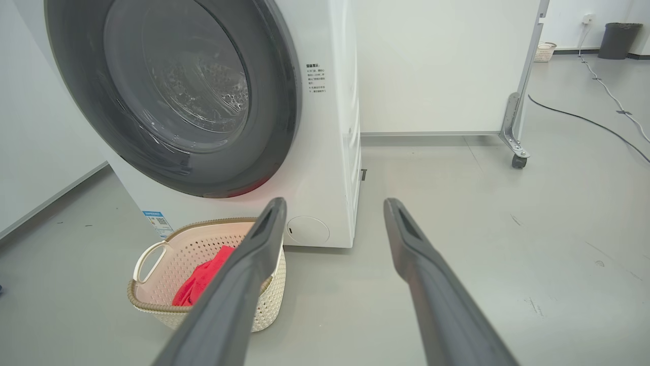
the spot at (464, 237) compared to the spot at (335, 18), nearer: The spot at (335, 18).
the spot at (368, 96) depth: 0.97 m.
camera range to the spot at (460, 247): 0.61 m.
